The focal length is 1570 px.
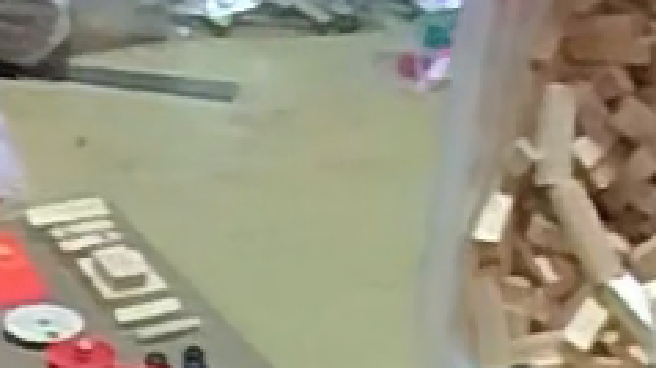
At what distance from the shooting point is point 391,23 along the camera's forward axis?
1.300 meters

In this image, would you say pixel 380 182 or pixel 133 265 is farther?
pixel 380 182

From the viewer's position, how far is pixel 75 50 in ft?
3.604

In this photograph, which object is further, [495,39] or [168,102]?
[168,102]

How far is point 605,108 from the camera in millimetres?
668

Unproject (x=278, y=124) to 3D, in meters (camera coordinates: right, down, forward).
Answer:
(-0.033, -0.040, 1.063)

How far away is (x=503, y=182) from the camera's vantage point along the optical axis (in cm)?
65.8

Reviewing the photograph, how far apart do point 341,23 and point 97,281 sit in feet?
1.880

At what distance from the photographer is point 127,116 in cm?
102.4

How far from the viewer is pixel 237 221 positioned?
35.14 inches

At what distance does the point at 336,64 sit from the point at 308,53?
0.030 meters

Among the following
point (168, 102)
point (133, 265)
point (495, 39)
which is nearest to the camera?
point (495, 39)

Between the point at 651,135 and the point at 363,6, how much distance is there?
2.213ft

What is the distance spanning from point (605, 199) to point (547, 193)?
4.6 cm

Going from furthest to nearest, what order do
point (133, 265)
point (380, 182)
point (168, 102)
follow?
point (168, 102)
point (380, 182)
point (133, 265)

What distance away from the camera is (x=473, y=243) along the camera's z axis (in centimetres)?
65.0

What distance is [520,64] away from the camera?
700mm

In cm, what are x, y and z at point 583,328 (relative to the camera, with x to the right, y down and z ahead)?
(10.2, 5.8, 63.2)

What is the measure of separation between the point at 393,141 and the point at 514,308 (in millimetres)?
346

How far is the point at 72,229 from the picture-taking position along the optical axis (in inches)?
31.66

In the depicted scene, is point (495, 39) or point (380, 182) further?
point (380, 182)

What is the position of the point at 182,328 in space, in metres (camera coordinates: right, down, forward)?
(-0.067, 0.066, 0.727)

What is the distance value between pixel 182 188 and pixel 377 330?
0.255m
